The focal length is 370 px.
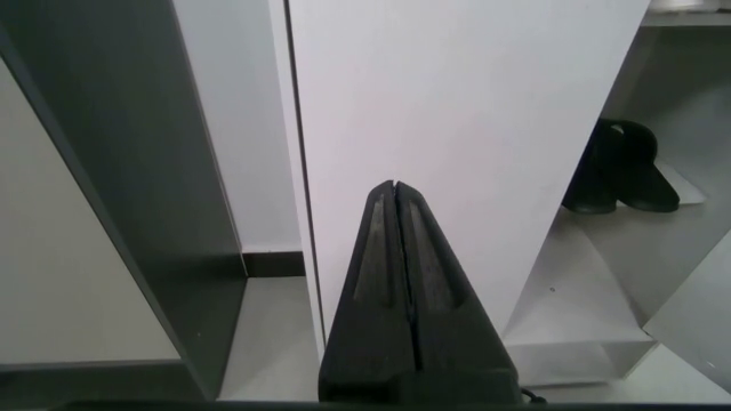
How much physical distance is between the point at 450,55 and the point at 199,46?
0.35 meters

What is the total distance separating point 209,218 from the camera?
52.2 centimetres

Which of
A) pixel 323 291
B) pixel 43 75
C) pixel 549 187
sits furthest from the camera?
pixel 323 291

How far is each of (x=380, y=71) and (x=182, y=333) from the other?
37.7 cm

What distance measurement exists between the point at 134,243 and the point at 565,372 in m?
0.58

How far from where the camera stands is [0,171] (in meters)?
0.27

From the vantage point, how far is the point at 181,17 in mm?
430

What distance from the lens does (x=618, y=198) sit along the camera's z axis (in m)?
0.39

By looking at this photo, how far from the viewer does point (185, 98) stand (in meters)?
0.46

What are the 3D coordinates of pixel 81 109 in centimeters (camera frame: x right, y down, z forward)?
(-21.4, -7.7, 27.8)

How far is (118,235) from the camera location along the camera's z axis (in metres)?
0.32

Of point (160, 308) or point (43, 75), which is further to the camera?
point (160, 308)

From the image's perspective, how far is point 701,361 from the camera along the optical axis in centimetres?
42.7

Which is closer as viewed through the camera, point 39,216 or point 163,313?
point 39,216

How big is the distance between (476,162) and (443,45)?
9.5cm

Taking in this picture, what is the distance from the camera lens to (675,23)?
276 mm

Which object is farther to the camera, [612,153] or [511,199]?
[612,153]

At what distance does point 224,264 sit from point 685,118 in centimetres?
64.3

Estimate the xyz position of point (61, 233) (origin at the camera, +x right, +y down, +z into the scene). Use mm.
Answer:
(-255, 20, 309)

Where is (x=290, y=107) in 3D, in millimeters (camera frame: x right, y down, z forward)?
(-50, -70, 254)

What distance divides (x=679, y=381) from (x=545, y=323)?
264mm

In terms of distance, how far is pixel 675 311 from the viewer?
436 millimetres

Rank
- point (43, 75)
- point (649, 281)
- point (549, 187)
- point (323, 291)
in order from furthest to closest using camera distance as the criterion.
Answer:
point (649, 281)
point (323, 291)
point (549, 187)
point (43, 75)
